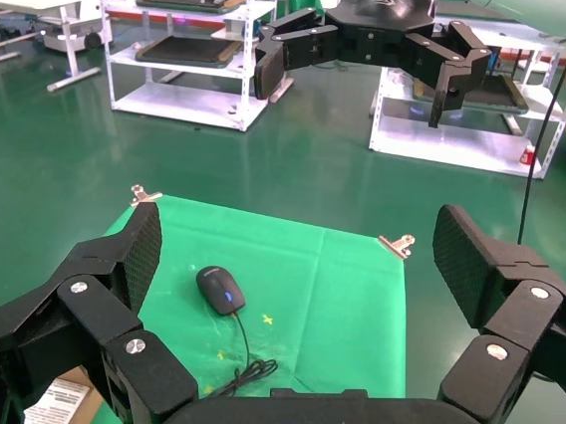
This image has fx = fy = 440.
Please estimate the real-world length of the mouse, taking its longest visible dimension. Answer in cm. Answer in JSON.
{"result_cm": 9.2}

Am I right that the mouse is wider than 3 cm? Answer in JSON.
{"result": true}

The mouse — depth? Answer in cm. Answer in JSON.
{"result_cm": 73.3}

